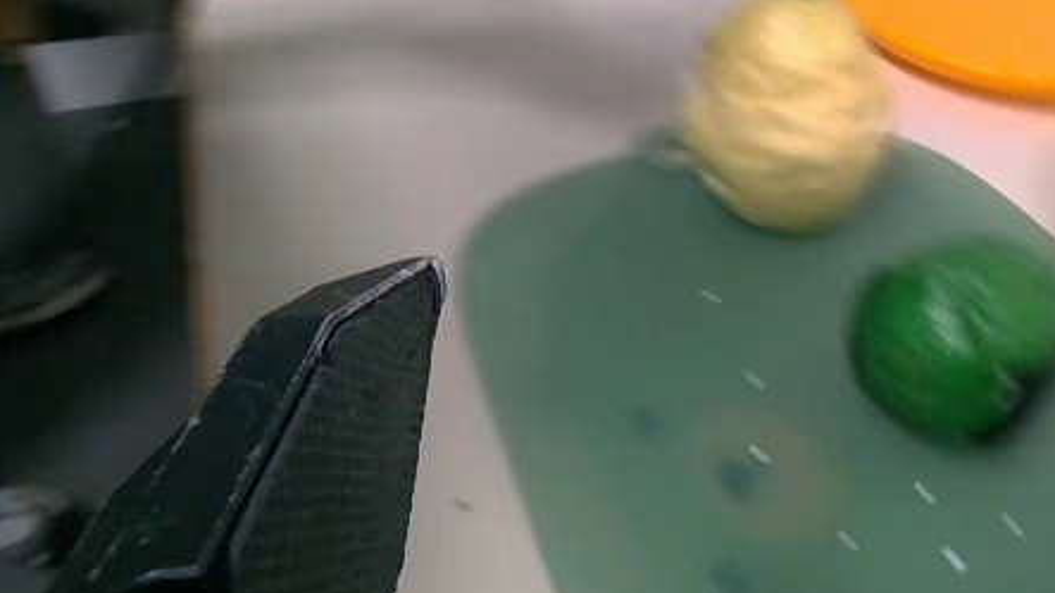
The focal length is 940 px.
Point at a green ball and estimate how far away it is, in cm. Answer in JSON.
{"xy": [965, 322], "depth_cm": 23.7}
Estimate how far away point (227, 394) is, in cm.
6.8
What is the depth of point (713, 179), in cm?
32.4
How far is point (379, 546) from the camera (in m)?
0.079
